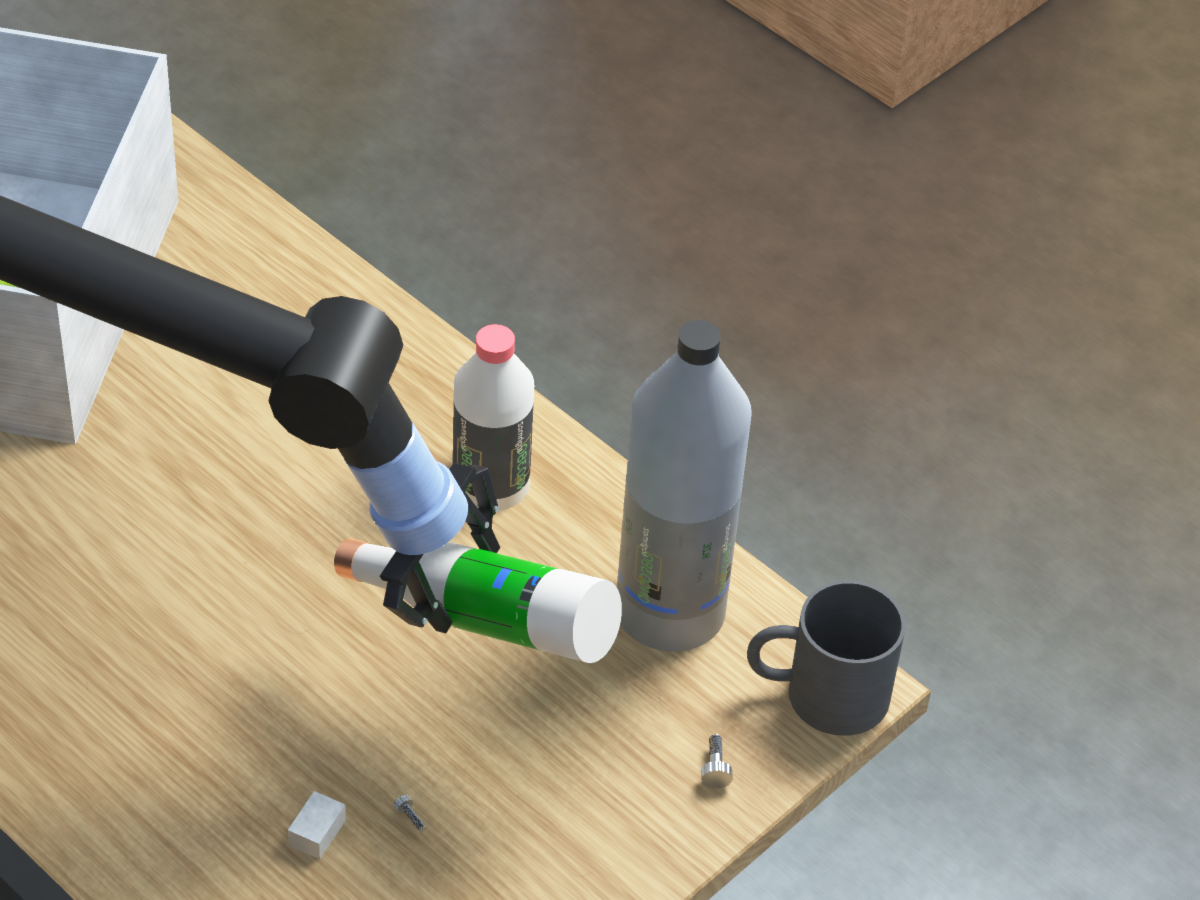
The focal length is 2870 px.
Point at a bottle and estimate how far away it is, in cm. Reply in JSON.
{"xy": [682, 495], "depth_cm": 210.7}
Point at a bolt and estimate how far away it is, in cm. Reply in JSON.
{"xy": [716, 766], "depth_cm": 214.6}
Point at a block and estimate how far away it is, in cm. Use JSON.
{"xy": [316, 825], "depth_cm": 209.7}
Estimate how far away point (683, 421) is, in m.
2.065
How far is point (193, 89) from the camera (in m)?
3.722
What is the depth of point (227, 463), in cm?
235.4
